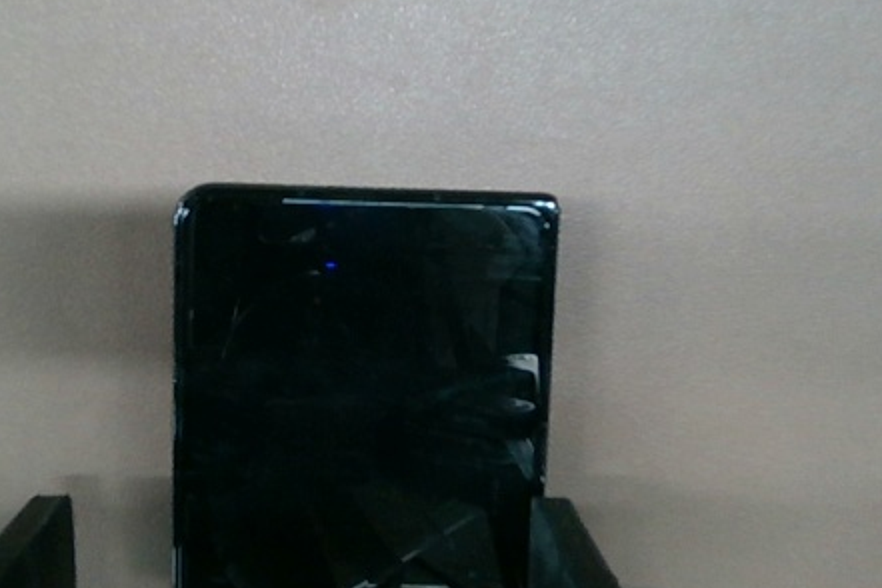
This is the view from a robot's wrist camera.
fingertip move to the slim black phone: 1.2 cm to the right, 3.1 cm up and 1.8 cm back
